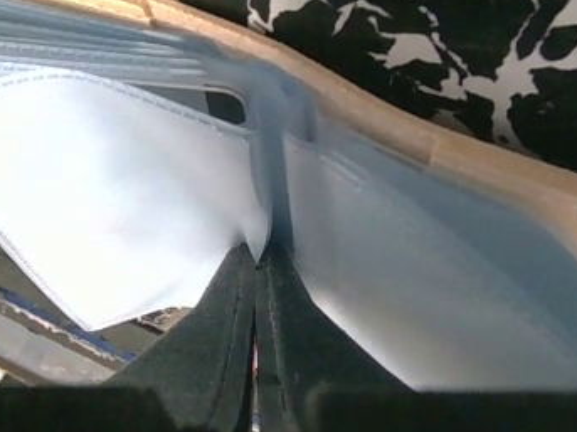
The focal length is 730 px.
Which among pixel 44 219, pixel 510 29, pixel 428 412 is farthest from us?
pixel 44 219

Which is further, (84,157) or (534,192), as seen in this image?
(84,157)

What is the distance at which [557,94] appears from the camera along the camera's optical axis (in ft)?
0.270

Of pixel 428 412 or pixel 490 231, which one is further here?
pixel 490 231

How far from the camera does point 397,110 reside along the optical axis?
92 millimetres

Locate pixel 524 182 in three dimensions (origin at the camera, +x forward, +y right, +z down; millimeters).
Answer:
(87, 28, -4)

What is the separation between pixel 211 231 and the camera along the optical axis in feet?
0.437

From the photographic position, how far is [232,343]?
9.1 cm

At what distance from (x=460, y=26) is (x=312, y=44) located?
21 mm

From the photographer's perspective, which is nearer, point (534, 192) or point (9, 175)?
point (534, 192)

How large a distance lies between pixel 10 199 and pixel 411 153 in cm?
8.5

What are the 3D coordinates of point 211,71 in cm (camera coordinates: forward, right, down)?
(9.7, -1.0, -2.0)

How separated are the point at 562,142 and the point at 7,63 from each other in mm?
80

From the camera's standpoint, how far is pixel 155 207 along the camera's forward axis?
0.133 m

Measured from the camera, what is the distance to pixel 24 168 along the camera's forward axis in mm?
133

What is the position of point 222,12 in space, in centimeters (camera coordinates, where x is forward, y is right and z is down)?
(9.5, -0.9, -2.7)

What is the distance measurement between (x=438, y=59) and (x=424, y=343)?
0.173 feet

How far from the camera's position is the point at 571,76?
0.079 metres

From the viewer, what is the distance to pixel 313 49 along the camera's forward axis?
3.68 inches

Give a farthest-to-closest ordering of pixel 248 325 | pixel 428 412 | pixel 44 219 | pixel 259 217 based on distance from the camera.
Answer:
pixel 44 219, pixel 259 217, pixel 248 325, pixel 428 412

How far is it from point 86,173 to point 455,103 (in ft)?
0.229

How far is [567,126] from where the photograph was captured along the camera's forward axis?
8.6cm

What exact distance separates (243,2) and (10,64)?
41 mm
